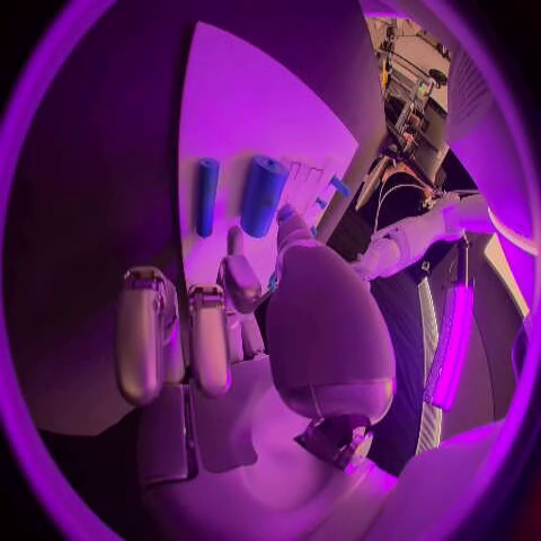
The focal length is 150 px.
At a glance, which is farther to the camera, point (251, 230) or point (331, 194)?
point (331, 194)

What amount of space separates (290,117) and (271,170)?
0.058 metres

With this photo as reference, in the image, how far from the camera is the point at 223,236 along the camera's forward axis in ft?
0.529

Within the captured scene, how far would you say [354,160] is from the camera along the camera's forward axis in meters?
0.325

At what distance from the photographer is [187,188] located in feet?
0.318

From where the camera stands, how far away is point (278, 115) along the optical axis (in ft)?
0.356

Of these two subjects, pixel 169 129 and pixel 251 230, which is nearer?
pixel 169 129

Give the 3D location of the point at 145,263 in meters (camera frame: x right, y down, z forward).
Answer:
(-0.100, -0.004, 0.103)

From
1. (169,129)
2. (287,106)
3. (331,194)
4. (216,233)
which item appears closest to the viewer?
(169,129)

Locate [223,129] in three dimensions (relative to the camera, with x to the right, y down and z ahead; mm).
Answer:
(-30, -80, 87)

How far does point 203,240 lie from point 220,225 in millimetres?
21

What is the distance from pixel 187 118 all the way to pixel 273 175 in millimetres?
71

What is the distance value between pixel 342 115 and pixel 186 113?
0.729 feet

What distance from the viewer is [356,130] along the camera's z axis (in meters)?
0.228

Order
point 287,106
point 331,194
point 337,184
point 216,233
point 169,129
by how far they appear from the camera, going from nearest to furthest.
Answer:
1. point 169,129
2. point 287,106
3. point 216,233
4. point 337,184
5. point 331,194

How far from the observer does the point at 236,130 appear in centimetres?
9.4

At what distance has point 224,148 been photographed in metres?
0.098

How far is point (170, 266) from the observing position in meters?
0.130

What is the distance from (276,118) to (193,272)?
0.493 ft

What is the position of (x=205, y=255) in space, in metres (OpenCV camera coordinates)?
(-0.066, -0.013, 0.157)

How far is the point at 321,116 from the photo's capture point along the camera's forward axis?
0.466 feet

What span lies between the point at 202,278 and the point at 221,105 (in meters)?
0.148

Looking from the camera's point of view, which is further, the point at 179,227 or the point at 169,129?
the point at 179,227
